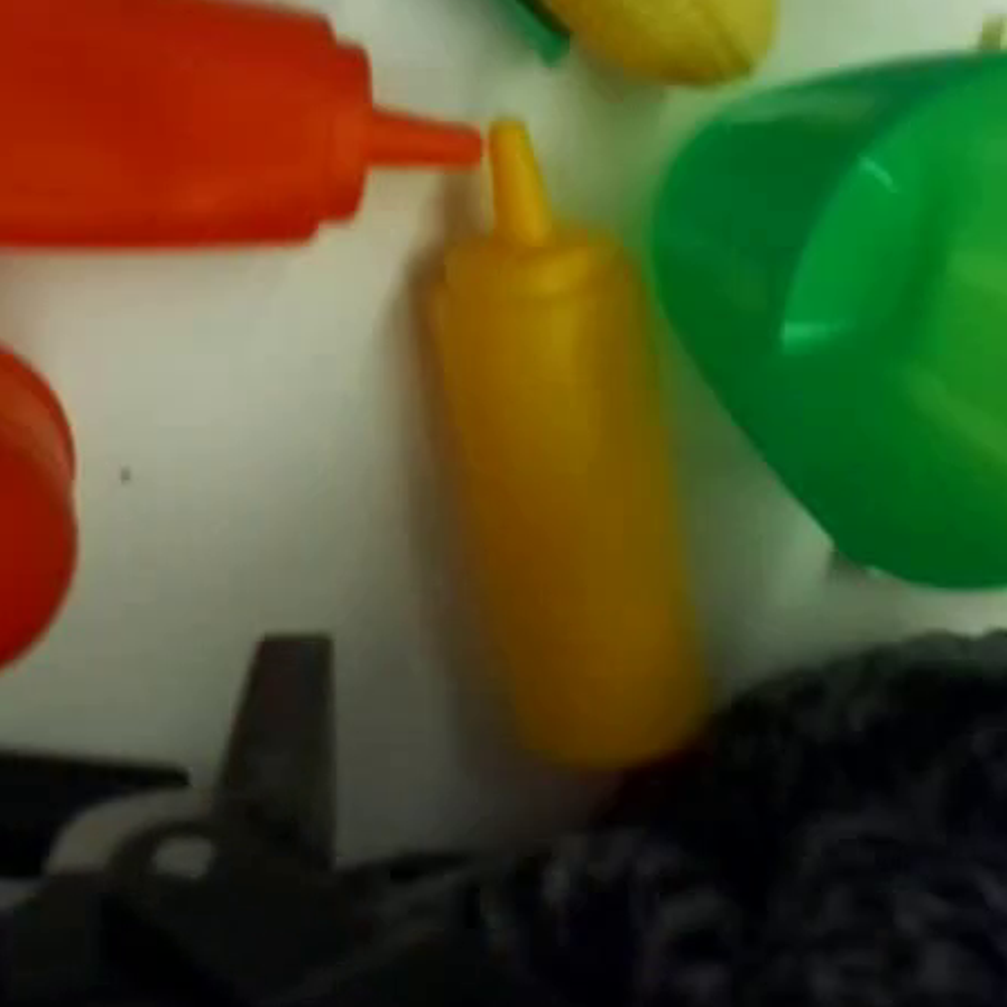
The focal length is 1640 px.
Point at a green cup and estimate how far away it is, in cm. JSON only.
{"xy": [956, 229], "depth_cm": 25.6}
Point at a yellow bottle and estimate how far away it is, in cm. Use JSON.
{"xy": [559, 454], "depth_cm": 26.9}
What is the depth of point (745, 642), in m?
0.322
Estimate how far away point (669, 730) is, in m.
0.289
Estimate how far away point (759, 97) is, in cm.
25.3
